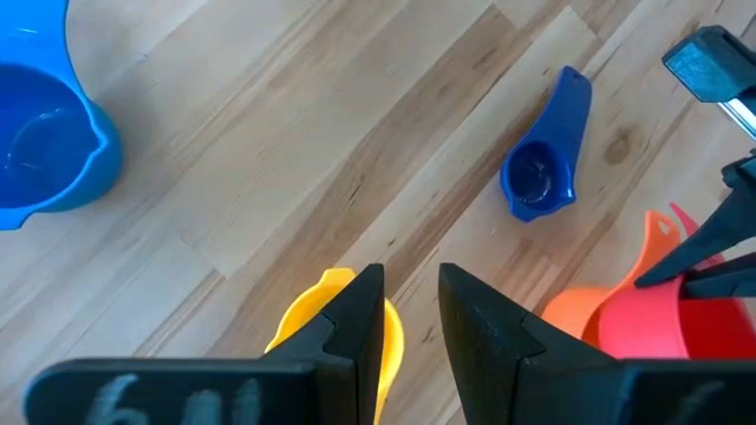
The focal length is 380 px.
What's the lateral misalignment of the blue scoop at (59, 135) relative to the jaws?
Something like 7.9 in to the left.

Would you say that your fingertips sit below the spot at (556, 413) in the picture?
No.

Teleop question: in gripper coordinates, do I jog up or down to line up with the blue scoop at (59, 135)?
Move up.

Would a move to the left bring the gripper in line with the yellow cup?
yes

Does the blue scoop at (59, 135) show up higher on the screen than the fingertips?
Yes.

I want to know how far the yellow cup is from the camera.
I'd say 8.5 in.

